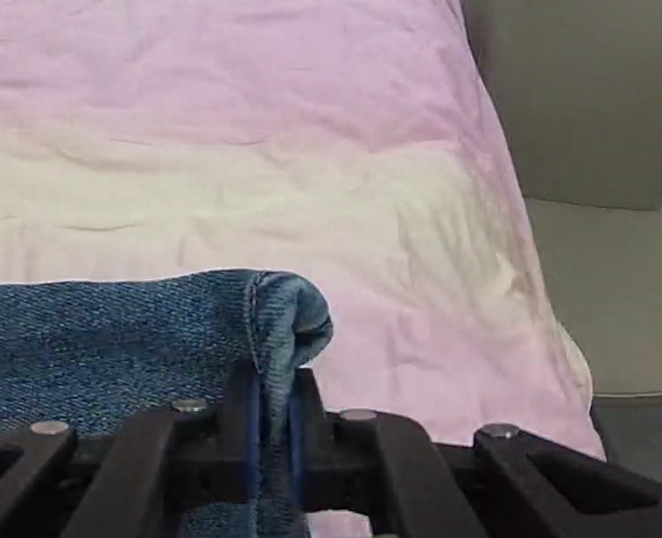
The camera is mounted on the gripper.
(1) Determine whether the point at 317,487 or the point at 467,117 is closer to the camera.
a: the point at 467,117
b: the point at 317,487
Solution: b
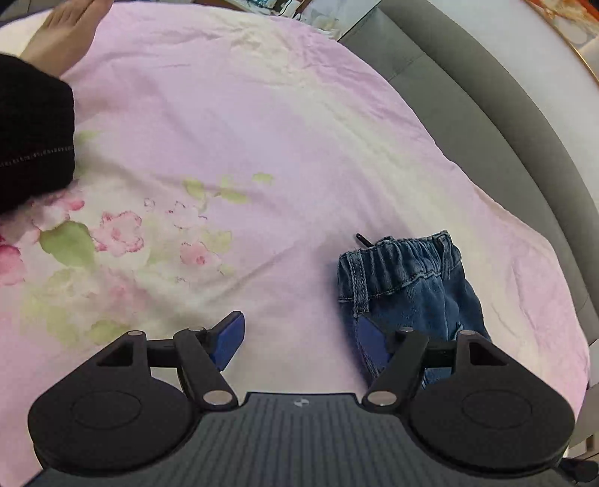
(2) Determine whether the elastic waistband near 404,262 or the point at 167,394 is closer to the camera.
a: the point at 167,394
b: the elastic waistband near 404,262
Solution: a
